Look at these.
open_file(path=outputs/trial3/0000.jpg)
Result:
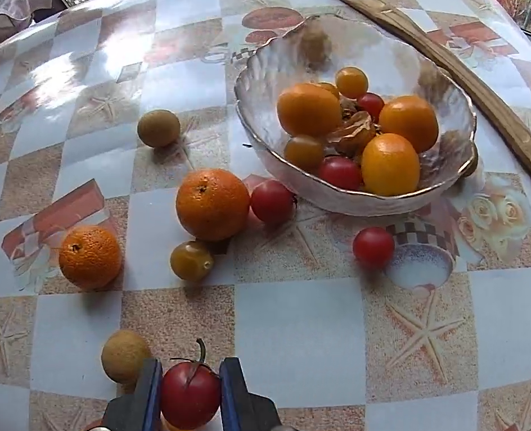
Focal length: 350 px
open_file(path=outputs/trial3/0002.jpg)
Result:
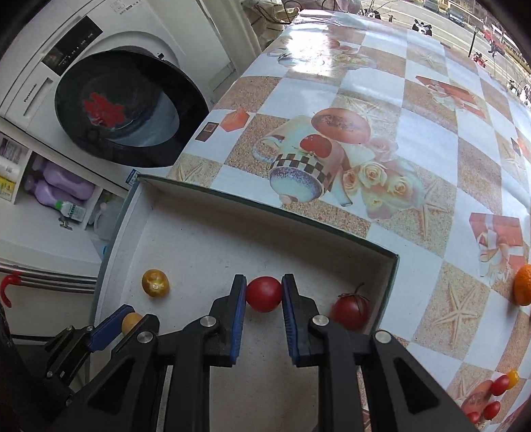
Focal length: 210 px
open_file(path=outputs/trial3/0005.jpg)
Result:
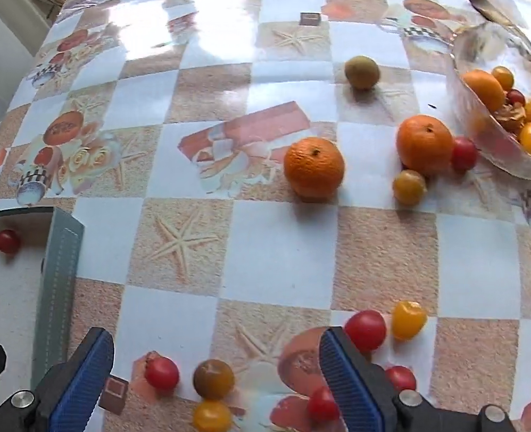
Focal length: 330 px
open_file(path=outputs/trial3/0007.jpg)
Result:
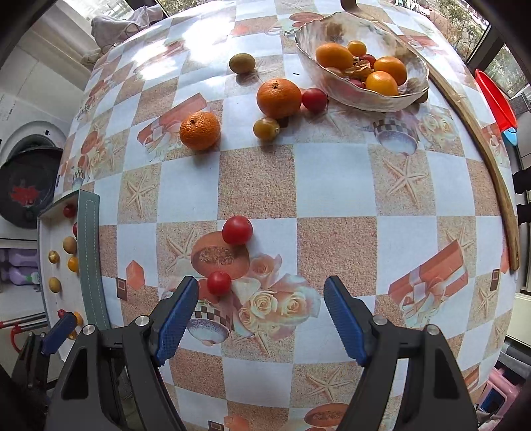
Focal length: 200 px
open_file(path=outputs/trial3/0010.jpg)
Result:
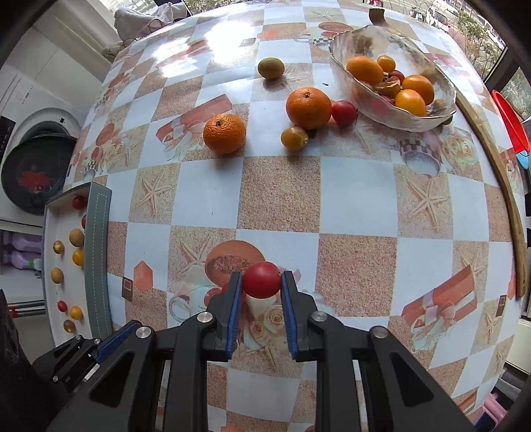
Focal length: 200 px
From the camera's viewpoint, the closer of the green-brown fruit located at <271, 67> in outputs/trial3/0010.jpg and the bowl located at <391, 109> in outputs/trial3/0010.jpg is the bowl.
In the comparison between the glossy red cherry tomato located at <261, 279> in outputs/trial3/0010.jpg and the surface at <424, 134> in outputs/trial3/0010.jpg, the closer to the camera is the glossy red cherry tomato located at <261, 279> in outputs/trial3/0010.jpg.
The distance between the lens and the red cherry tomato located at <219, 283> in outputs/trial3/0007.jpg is 15.0 centimeters.
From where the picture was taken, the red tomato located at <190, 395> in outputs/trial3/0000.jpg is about 9.7 centimeters away.
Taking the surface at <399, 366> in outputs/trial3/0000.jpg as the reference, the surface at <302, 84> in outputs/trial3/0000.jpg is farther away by 3.7 centimeters.
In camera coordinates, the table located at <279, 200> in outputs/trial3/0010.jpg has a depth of 16.1 centimeters.
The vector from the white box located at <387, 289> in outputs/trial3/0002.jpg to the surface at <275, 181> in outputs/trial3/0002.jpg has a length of 11.2 centimeters.
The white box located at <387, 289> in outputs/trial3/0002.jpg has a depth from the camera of 9.0 centimeters.
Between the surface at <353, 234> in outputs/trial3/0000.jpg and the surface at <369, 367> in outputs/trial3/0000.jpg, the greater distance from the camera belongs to the surface at <353, 234> in outputs/trial3/0000.jpg.
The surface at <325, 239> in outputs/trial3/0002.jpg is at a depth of 12.2 centimeters.
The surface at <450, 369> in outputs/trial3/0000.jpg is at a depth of 14.8 centimeters.
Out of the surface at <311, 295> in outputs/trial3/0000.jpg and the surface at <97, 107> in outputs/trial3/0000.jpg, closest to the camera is the surface at <311, 295> in outputs/trial3/0000.jpg.
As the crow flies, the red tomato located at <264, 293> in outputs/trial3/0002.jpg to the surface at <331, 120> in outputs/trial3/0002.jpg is 15.4 centimeters.
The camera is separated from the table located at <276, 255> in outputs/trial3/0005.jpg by 19.4 centimeters.
